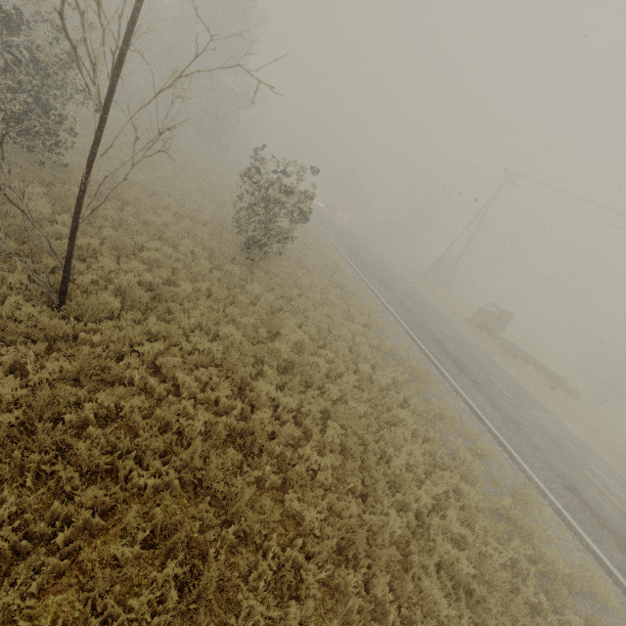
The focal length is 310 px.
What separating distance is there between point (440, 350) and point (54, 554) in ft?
50.6

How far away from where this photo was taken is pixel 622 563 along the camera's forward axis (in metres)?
8.33

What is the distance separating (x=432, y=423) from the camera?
10.2 m

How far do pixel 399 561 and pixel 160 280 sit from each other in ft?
30.2

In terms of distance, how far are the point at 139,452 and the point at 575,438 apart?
17.8 meters

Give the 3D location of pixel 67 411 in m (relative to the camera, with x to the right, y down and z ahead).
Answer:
(-4.09, 1.64, 5.22)

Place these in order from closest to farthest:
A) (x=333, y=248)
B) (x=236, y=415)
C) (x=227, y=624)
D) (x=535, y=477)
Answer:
(x=227, y=624) < (x=236, y=415) < (x=535, y=477) < (x=333, y=248)

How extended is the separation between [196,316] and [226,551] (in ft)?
20.0

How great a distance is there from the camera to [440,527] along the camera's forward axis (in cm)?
669

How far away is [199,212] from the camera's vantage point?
668 inches

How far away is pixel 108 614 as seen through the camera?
3.63 m

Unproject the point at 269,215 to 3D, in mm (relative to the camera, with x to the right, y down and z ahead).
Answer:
(-1858, -4154, 13359)

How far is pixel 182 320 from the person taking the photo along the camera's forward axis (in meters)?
8.32

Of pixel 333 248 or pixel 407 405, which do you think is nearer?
pixel 407 405

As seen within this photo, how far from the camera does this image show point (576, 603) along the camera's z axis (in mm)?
6805

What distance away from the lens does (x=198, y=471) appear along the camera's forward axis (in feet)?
17.2

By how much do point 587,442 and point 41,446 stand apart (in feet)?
67.9

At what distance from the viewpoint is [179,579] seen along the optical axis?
4.12 metres

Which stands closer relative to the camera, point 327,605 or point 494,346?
point 327,605

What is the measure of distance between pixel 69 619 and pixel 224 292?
25.8 feet

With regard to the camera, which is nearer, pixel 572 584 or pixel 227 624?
pixel 227 624

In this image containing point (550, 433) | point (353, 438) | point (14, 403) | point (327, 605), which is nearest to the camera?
point (327, 605)
